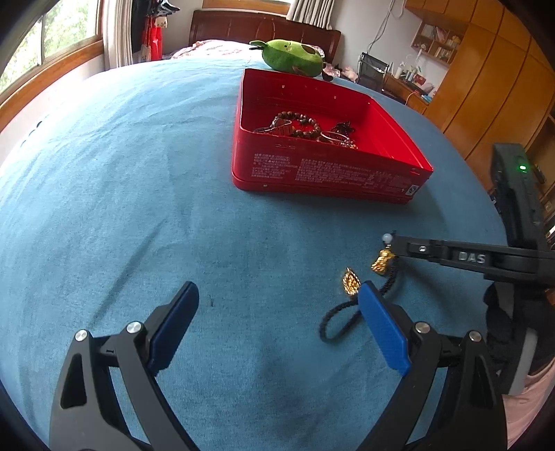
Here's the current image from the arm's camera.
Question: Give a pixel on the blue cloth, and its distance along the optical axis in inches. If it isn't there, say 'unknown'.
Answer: (139, 208), 6.8 inches

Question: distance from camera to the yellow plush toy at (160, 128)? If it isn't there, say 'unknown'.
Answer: unknown

